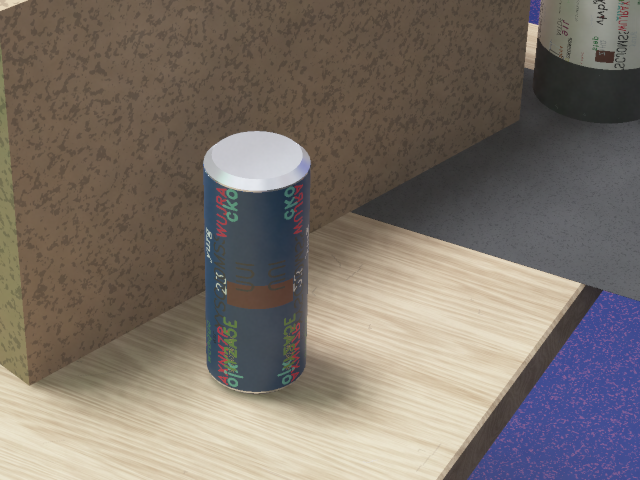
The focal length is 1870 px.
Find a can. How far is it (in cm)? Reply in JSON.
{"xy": [256, 260], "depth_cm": 92.6}
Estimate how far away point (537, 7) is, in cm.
268.2
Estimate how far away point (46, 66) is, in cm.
89.3
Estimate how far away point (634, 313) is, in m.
2.078
